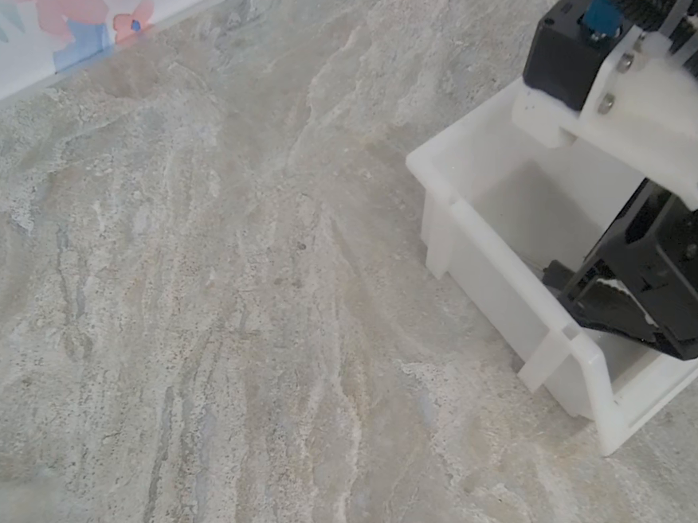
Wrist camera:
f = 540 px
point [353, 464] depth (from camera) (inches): 11.8
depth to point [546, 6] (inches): 17.2
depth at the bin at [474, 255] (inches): 11.5
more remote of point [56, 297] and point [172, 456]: point [56, 297]
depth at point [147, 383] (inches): 13.0
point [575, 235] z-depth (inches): 13.8
